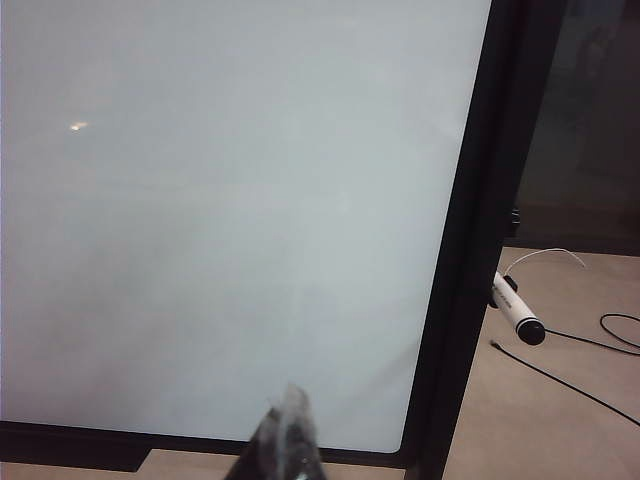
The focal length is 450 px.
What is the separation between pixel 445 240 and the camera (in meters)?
0.305

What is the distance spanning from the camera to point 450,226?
0.301 meters

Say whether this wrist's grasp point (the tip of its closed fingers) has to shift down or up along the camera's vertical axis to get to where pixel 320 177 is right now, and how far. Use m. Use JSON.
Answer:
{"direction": "up", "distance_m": 0.076}

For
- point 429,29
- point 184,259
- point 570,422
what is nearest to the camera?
point 429,29

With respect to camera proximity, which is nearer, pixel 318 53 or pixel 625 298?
pixel 318 53

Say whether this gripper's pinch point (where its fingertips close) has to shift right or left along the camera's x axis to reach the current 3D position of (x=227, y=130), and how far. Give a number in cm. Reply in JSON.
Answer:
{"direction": "left", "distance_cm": 5.2}

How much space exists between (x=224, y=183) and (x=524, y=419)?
4.370ft

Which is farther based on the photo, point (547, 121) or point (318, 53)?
point (547, 121)

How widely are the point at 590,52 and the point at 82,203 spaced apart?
2.401 meters

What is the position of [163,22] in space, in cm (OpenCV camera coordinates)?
(-9.2, -12.2, 25.9)

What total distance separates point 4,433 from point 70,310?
14.9cm

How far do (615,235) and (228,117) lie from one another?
272.5cm

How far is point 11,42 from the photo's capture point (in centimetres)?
26.6

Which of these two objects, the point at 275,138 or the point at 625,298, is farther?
the point at 625,298

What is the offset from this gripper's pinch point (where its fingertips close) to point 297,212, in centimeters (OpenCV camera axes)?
(-1.0, -5.4, 20.6)

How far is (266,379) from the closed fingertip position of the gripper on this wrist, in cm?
27.2

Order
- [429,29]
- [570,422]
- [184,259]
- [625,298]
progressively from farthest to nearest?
[625,298] → [570,422] → [184,259] → [429,29]

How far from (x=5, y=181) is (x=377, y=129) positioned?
0.244 m

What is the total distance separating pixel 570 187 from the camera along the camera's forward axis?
7.744ft

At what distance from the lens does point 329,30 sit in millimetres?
257

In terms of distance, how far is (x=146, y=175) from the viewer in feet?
0.966

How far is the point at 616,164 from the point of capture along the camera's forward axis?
2.307m

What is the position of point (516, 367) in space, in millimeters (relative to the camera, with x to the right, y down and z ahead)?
(644, 436, 1543)

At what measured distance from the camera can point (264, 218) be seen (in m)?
0.304

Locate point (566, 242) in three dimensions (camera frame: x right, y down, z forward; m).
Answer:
(1.308, 0.021, 2.483)

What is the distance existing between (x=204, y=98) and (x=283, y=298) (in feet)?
0.474

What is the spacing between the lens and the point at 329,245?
0.311m
